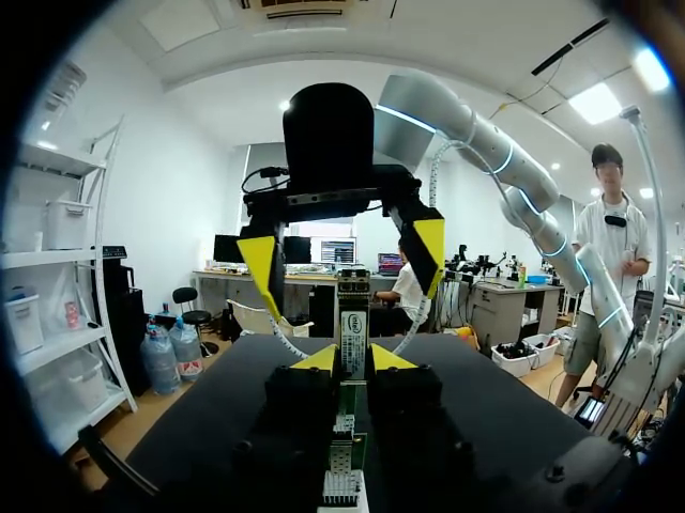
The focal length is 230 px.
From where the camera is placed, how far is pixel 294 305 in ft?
9.78

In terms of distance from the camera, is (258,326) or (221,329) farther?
(221,329)

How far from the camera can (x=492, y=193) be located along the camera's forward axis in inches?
116.60

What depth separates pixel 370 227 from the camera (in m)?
3.03

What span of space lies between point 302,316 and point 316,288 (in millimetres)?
872

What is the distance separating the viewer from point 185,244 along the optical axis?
2081 millimetres

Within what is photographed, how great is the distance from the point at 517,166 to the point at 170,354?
1896mm

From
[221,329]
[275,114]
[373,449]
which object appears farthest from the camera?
[221,329]

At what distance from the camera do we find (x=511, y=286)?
68.10 inches

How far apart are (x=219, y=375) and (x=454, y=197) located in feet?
11.09

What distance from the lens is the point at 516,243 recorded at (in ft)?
9.76

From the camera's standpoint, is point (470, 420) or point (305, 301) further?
point (305, 301)

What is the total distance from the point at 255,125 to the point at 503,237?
3.91 metres

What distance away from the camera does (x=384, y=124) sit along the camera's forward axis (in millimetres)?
272

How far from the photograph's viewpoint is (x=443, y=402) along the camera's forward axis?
330 mm

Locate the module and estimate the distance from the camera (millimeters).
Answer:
(353, 329), 98 millimeters

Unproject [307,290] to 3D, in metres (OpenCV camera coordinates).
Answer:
(-0.607, 0.386, 2.970)

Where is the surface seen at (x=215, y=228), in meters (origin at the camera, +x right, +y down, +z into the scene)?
(-1.947, -0.473, 2.751)
